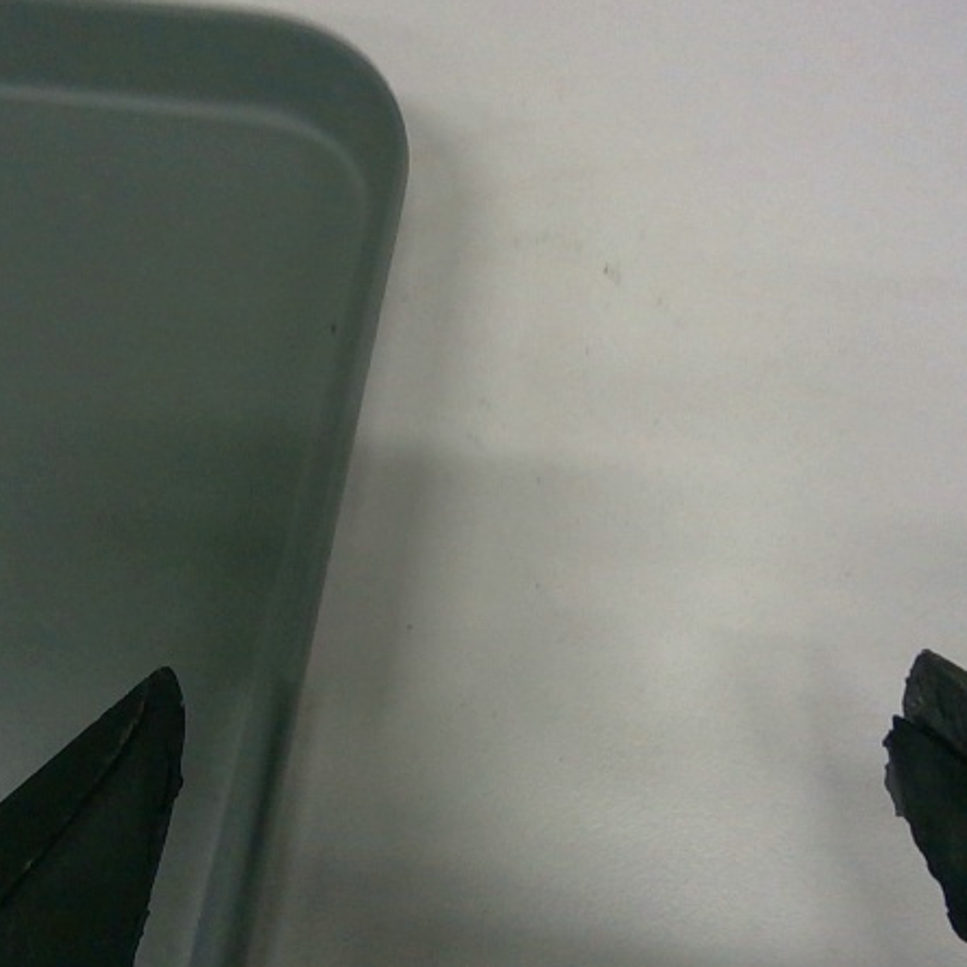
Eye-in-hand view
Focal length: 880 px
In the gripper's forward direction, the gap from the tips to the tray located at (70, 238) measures 0.076 meters.
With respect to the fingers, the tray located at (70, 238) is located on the left.
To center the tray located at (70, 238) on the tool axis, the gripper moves 0.078 meters to the left and 0.033 meters up.
